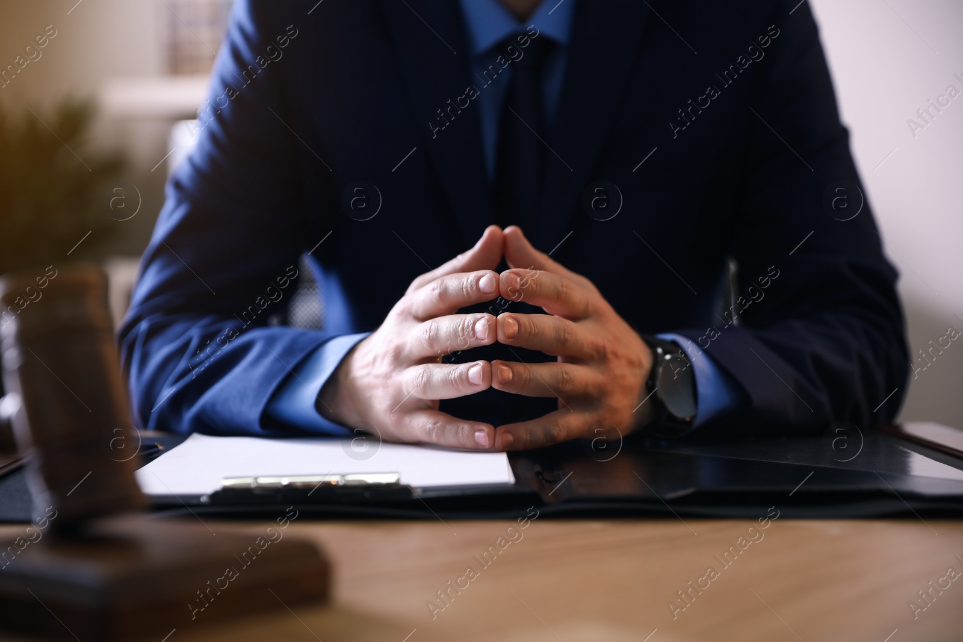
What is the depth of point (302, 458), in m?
0.590
